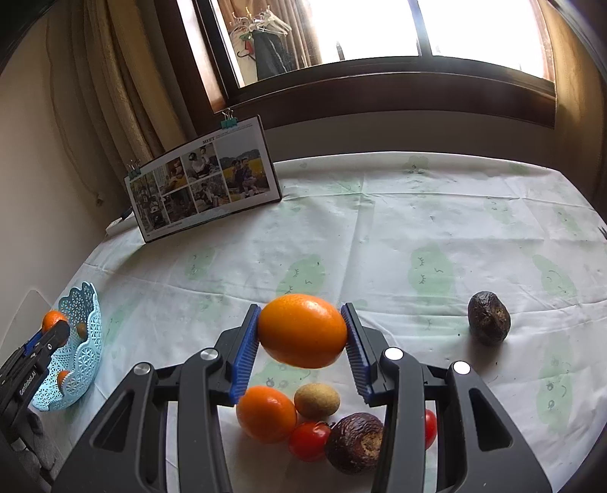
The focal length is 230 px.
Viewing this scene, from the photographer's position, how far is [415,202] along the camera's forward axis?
0.273 m

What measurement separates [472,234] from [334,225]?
0.167 metres

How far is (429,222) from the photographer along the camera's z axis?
0.240 metres

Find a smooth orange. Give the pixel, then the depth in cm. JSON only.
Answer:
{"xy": [303, 330], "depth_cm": 9.2}

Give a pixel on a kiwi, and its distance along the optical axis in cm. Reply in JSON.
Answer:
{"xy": [317, 401], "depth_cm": 11.8}

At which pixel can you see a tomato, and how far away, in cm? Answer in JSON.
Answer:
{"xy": [310, 441], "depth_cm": 9.8}

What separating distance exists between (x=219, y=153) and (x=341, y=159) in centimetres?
20.9

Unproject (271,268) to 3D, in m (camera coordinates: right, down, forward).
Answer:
(-0.033, 0.020, 0.251)

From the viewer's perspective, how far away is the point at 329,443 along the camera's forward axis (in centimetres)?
9.1

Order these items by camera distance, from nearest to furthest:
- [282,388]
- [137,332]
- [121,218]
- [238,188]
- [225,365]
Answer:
1. [225,365]
2. [282,388]
3. [137,332]
4. [238,188]
5. [121,218]

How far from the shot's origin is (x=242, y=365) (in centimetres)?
7.5

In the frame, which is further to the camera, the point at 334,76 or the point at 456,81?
the point at 334,76

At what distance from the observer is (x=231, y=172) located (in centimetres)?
35.2

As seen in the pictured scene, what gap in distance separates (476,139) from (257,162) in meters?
0.611

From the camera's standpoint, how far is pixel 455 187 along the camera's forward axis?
0.276 meters

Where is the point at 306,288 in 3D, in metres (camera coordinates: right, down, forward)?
(0.005, 0.036, 0.217)

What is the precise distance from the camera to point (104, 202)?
2.367 feet

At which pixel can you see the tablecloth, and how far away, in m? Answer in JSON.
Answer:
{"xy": [417, 227], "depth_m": 0.240}

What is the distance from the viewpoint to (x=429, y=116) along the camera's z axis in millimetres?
495

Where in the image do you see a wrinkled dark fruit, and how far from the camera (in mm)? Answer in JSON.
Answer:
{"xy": [354, 442], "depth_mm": 86}

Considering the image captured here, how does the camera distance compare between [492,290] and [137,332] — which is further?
[137,332]

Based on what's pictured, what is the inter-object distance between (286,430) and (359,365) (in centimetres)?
7.5
